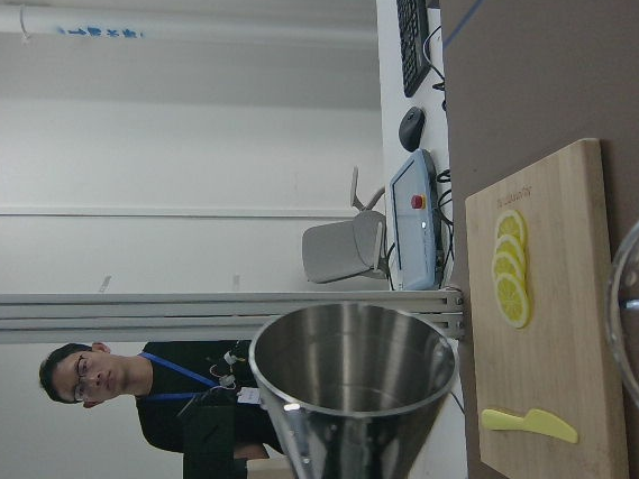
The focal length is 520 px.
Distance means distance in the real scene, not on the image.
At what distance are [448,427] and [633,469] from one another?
647 mm

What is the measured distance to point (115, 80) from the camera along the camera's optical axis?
2669mm

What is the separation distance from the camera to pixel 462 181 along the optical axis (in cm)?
73.2

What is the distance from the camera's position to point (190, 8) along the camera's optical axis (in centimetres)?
240.1

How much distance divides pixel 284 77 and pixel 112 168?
100.7cm

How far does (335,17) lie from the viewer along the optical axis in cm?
247.7

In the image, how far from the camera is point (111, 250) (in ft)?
8.333

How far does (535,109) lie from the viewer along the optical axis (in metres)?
0.555

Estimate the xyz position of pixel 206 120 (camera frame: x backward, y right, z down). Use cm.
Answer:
(-270.2, -58.7, -61.6)

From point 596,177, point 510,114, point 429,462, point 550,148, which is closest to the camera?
point 596,177

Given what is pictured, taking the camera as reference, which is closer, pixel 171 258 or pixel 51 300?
pixel 51 300

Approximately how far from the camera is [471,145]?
705 mm

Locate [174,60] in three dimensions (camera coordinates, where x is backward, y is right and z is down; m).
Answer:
(-2.723, -0.755, -0.937)

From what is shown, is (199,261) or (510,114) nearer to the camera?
(510,114)

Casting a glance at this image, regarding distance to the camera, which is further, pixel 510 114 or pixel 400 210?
pixel 400 210

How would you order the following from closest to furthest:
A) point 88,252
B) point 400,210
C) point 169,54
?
point 400,210 → point 88,252 → point 169,54

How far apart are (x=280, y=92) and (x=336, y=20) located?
488 millimetres

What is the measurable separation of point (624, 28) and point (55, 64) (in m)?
2.818

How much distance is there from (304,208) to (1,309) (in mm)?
2103

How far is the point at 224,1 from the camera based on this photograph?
2370 millimetres

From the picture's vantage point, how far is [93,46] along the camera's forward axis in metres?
2.677

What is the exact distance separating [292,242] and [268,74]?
910mm

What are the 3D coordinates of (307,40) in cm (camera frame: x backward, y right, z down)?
(-249.5, -5.9, -94.3)
